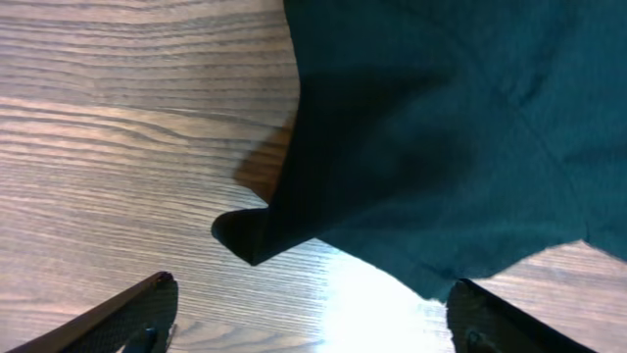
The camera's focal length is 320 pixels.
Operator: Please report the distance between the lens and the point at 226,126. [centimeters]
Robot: About 16.3 cm.
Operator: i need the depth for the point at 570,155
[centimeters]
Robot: Roughly 14.8 cm.
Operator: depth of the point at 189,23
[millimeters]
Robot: It's roughly 142 mm from the lens.
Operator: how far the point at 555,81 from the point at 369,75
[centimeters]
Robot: Best guess: 7.9 cm.
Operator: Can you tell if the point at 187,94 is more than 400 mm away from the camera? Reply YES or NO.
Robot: NO.
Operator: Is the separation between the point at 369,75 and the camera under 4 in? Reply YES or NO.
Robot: NO.
